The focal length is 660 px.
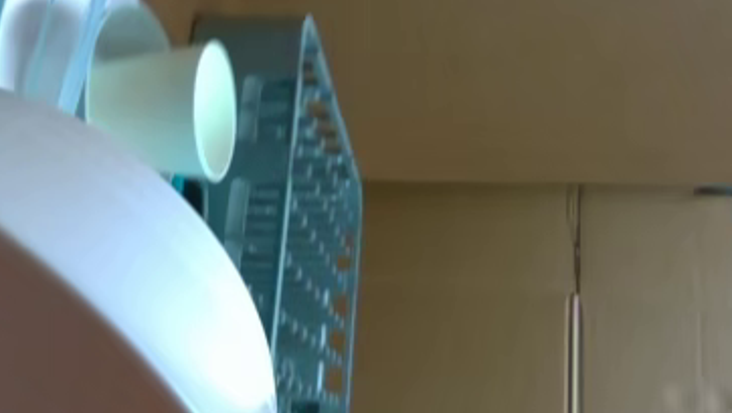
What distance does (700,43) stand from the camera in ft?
2.682

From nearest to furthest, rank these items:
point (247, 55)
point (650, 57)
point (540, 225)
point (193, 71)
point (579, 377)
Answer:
1. point (193, 71)
2. point (247, 55)
3. point (650, 57)
4. point (579, 377)
5. point (540, 225)

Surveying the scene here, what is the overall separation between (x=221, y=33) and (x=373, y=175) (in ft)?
2.267

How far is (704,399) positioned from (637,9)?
0.700 m

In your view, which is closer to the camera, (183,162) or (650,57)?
(183,162)

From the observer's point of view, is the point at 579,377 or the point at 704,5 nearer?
the point at 704,5

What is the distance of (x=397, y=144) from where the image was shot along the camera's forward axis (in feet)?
3.655

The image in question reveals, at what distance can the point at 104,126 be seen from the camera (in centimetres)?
34.8

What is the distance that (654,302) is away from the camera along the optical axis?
1202 mm

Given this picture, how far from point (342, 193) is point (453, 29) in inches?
10.73

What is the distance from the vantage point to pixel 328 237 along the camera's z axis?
899mm

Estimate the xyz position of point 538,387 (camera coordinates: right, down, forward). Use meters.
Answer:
(0.291, 0.312, 1.169)

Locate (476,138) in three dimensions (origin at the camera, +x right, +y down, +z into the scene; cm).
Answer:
(17.0, -10.7, 108.6)

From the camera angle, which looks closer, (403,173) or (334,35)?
(334,35)

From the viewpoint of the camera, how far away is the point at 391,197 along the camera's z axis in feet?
4.302

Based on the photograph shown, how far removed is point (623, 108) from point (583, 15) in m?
0.246

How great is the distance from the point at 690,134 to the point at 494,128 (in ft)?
0.932

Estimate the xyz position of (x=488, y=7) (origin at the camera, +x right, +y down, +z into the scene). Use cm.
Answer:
(13.1, -22.0, 75.8)

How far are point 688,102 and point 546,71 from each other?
0.705ft

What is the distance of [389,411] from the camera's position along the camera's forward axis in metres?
1.177

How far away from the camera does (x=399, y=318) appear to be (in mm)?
1231

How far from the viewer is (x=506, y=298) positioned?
4.022 feet

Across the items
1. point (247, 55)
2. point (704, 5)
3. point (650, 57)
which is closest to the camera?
point (247, 55)
